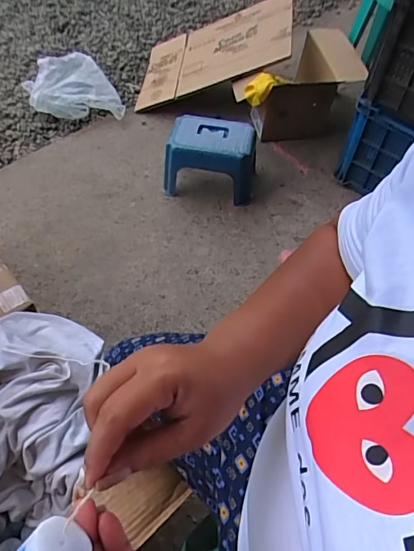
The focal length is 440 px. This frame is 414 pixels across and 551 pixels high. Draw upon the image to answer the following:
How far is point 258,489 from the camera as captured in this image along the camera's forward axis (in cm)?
33.4

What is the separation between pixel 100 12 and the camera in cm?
212.5

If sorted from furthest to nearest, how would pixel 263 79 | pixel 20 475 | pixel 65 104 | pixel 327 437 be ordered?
pixel 65 104 → pixel 263 79 → pixel 20 475 → pixel 327 437

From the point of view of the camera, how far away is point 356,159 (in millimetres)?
1455

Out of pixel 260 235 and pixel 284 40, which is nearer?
pixel 260 235

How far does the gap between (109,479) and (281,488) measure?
134 mm

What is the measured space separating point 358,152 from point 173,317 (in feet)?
2.604

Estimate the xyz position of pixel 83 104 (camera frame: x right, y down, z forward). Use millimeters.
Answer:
(-467, -648, 1683)

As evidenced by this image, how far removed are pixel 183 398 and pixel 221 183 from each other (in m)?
1.375

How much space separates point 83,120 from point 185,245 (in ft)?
2.386

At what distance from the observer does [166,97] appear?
1.759 m

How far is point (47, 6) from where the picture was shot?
2152 mm

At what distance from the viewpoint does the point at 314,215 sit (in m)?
1.470

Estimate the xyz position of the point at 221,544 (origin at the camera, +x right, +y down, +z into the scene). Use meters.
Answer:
(0.014, 0.249, 0.406)

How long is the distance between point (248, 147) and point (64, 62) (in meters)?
0.884

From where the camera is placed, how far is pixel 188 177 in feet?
5.161

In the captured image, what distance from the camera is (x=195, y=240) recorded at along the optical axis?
1.384 m

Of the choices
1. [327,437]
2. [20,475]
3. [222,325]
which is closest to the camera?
[327,437]

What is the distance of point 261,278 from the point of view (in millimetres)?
1314

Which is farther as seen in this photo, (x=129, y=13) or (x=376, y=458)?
(x=129, y=13)

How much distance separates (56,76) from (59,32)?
0.456 metres

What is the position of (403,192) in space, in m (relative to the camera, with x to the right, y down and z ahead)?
(0.115, -0.049, 0.263)

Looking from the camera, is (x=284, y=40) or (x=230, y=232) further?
(x=284, y=40)
